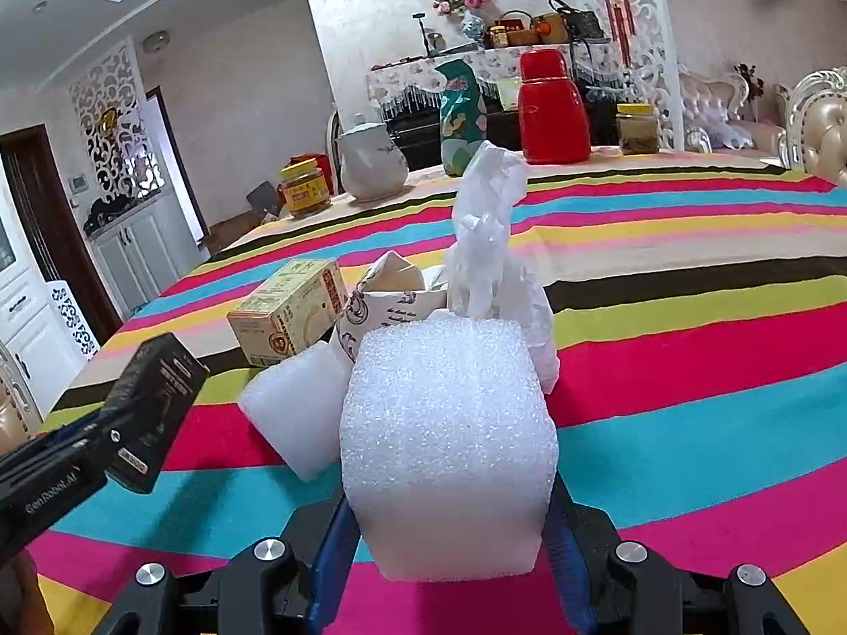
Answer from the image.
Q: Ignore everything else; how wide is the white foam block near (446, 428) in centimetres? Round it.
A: 5
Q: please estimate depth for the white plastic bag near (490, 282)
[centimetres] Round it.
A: 18
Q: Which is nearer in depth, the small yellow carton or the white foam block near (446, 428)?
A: white foam block
